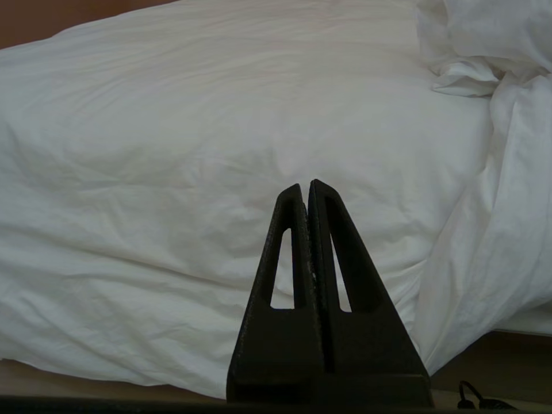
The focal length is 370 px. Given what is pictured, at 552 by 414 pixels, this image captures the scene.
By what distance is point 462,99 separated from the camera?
526mm

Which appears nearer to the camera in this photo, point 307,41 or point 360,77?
point 360,77

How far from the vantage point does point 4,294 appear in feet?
1.781

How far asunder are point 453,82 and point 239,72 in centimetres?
34.1

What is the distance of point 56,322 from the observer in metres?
0.549

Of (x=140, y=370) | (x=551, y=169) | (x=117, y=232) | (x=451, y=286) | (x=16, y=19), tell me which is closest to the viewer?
(x=551, y=169)

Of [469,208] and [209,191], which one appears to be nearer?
[469,208]

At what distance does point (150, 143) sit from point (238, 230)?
0.548ft

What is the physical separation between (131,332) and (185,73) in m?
0.427

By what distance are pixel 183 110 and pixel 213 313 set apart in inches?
11.42

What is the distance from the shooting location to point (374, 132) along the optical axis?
482 mm

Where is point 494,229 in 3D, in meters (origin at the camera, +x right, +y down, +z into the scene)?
(0.233, 0.024, 0.395)

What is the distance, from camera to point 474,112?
0.499 metres

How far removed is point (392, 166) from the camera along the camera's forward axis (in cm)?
46.5

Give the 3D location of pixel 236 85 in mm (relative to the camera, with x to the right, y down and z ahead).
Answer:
(-62, -190, 585)

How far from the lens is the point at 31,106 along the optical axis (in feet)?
1.806

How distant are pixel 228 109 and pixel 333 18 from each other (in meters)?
0.763

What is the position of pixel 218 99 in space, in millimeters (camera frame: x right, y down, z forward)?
(-85, -159, 550)

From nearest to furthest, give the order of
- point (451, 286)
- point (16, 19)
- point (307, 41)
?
point (451, 286)
point (307, 41)
point (16, 19)

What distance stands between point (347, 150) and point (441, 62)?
26.4 centimetres

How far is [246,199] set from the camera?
1.574 ft

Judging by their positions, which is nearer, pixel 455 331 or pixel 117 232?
pixel 455 331

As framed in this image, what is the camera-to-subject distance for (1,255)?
0.538 metres
